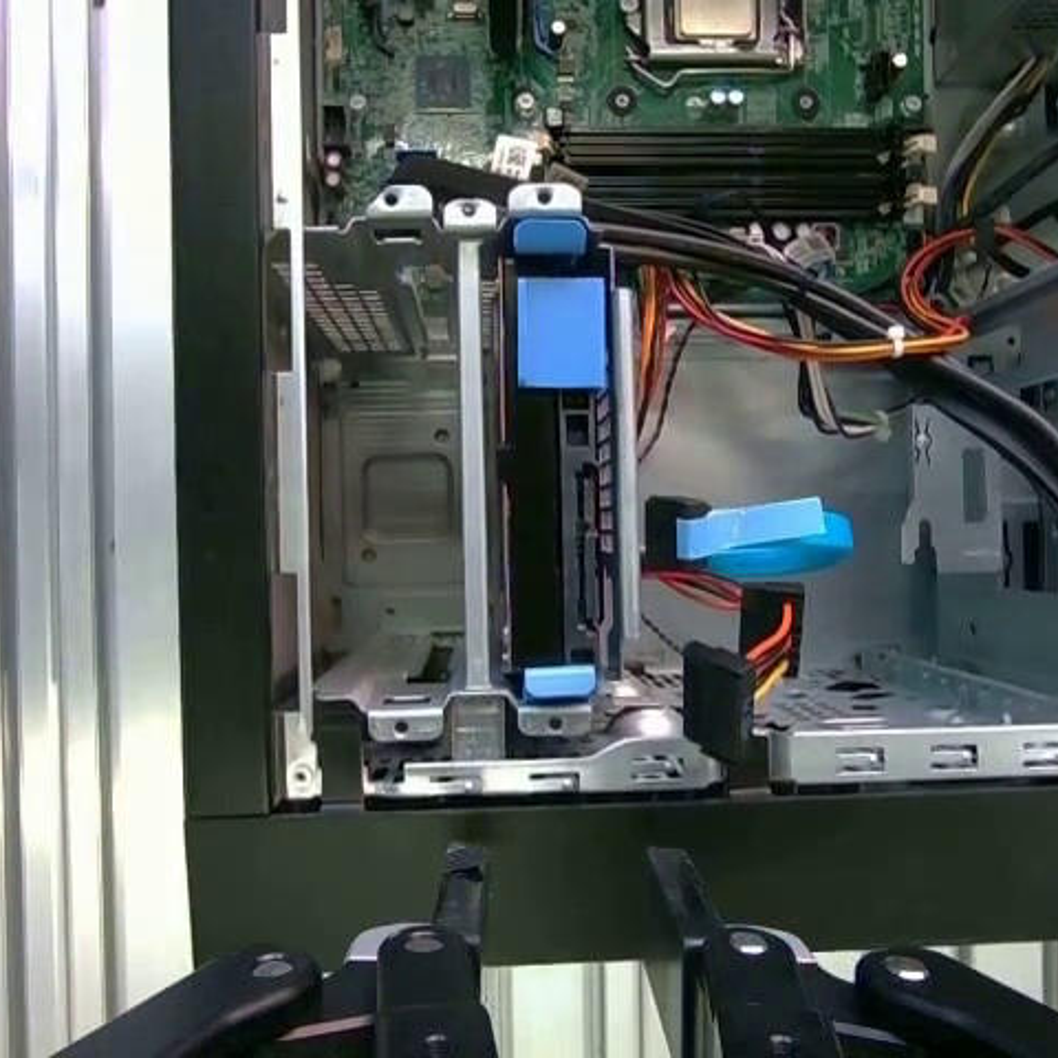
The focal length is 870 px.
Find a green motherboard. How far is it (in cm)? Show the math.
Pixel: (417, 78)
Endpoints: (325, 110), (922, 110)
Apparent span = 922 − 325 = 597 px
Actual span ≈ 23.9 cm
Depth = focal length × actual span / apparent span = 870 × 23.9 / 597 = 34.8 cm
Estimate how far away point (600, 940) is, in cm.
19.0
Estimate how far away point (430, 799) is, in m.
0.193
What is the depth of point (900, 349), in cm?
26.5
